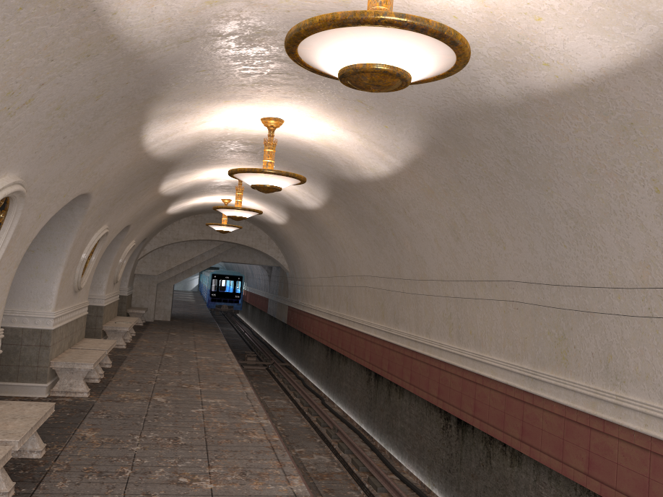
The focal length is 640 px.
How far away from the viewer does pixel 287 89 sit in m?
6.85

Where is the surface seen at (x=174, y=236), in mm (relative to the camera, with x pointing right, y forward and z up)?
(-5379, 21892, 421)

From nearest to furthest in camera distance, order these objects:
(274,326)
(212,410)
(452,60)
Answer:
(452,60) < (212,410) < (274,326)

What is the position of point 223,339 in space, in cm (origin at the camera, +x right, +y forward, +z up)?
(-323, 1913, -272)

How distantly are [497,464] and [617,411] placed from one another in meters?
2.52

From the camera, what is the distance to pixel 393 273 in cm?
1131

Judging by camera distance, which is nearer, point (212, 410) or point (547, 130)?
point (547, 130)

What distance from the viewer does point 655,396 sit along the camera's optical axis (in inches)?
204

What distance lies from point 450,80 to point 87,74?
2918 mm

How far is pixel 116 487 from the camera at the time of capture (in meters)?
5.75

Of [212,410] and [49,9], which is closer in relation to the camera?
[49,9]

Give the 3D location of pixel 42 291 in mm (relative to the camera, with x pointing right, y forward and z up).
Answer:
(-4189, 9257, -627)

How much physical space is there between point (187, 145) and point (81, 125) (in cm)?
360

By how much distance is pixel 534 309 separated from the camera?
691 cm

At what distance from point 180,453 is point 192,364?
22.0 feet

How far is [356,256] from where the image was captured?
13333mm

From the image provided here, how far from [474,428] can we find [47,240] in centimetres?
645

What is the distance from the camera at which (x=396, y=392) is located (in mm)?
11549

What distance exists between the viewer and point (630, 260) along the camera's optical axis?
523 cm

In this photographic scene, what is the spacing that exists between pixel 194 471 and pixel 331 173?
5.48 meters

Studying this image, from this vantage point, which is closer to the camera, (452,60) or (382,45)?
(382,45)

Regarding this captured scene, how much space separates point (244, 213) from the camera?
41.5 ft

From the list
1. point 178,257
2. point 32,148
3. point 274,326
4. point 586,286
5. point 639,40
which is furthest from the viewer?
point 274,326
